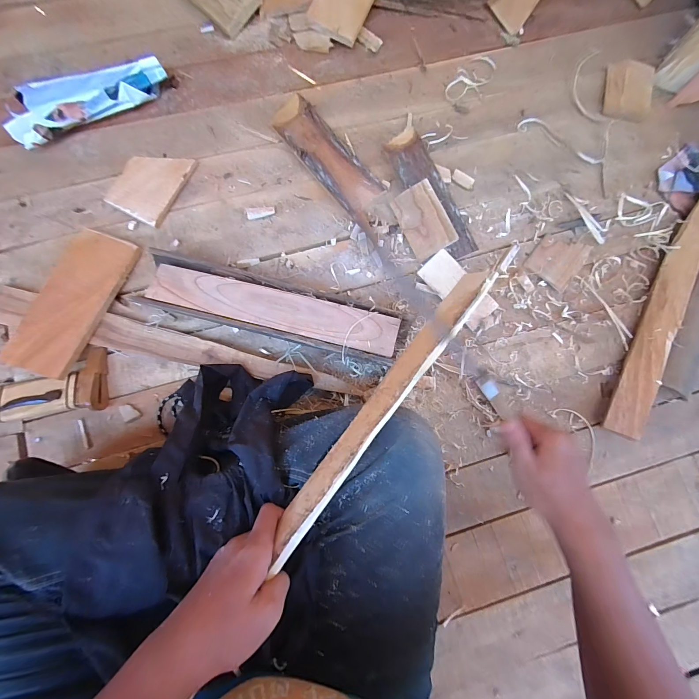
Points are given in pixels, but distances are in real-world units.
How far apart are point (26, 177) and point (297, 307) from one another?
0.541 m

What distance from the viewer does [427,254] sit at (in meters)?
0.545

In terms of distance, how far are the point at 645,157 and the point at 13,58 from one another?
3.964 feet

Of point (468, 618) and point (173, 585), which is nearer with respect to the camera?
point (173, 585)

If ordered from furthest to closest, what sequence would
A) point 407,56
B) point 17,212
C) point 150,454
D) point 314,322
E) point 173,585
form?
point 407,56 → point 17,212 → point 314,322 → point 150,454 → point 173,585

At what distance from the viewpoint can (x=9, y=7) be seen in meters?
0.592

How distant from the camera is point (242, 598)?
24.8 centimetres

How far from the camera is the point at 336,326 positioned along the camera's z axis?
18.73 inches

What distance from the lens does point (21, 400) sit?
48.2 centimetres

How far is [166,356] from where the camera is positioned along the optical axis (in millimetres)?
516

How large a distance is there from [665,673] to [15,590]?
0.542m

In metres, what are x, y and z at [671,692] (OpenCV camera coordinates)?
(0.246, 0.261, 0.242)

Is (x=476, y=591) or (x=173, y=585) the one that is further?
(x=476, y=591)

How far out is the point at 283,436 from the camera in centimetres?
39.1

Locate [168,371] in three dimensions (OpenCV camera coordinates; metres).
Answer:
(-0.299, 0.037, 0.523)

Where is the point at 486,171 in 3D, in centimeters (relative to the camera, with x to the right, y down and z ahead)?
(25.9, -33.5, 59.8)

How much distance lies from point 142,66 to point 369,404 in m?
0.711

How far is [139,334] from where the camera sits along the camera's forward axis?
511 mm

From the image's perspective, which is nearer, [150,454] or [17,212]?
[150,454]

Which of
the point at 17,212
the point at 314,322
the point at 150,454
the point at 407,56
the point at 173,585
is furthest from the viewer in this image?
the point at 407,56

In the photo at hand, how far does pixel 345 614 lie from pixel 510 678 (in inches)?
14.91

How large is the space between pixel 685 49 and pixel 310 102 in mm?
727

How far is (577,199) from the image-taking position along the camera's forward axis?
59.3 centimetres
